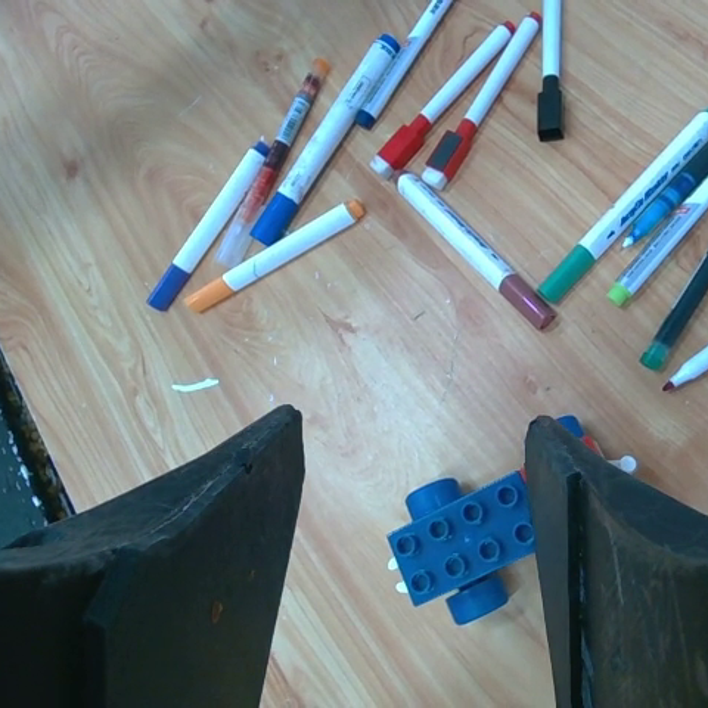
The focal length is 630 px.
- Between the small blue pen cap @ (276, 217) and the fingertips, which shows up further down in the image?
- the fingertips
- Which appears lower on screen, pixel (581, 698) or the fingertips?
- pixel (581, 698)
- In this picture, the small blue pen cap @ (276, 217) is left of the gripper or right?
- left
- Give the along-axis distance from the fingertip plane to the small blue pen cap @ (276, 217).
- roughly 21.3 centimetres
